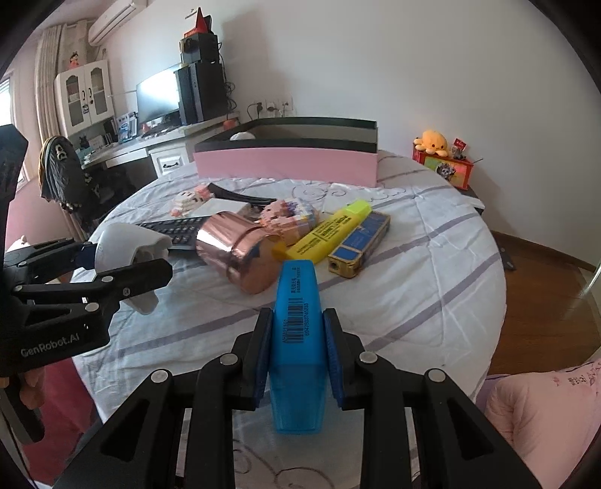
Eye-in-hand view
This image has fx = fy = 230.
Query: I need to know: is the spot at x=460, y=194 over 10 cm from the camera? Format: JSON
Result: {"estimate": true}
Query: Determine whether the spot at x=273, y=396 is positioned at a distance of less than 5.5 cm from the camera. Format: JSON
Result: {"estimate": false}
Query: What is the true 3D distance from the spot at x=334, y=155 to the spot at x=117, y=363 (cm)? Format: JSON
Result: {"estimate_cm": 30.7}
